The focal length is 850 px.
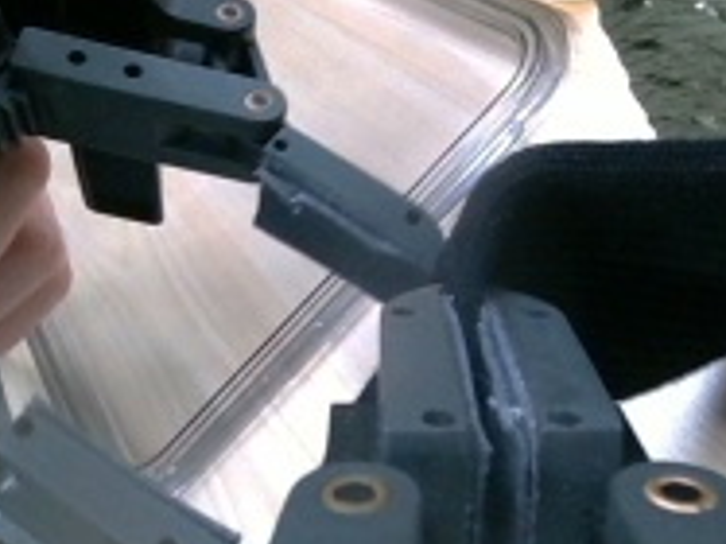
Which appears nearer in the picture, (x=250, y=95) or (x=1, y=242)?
(x=250, y=95)

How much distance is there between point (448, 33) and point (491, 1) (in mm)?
17

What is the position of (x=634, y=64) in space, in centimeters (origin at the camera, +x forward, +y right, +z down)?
(16.4, 5.3, -4.0)

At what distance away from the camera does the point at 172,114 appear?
15.4 centimetres

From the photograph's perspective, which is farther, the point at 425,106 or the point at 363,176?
the point at 425,106

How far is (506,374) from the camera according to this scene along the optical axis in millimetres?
88

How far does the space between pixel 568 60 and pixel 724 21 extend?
12.1cm

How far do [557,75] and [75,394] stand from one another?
0.192 metres

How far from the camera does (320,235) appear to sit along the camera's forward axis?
6.21 inches

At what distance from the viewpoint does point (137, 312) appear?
0.303 m

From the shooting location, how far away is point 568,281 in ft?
0.421

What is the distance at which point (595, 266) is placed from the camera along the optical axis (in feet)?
0.426

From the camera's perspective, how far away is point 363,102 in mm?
292

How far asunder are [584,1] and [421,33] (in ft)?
0.197

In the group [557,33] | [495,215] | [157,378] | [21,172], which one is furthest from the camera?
[157,378]

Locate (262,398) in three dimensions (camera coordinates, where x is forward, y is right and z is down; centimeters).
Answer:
(24.6, -2.9, 3.7)

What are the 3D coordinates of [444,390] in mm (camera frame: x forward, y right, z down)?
(81, 8, 12)

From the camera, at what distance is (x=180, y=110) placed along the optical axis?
6.02 inches

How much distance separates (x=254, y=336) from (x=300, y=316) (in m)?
0.019

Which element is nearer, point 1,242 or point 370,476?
point 370,476

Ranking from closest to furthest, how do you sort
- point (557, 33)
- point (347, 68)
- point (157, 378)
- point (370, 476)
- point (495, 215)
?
point (370, 476)
point (495, 215)
point (557, 33)
point (157, 378)
point (347, 68)

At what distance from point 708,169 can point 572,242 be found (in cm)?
2.2

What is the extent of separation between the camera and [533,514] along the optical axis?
0.248 ft
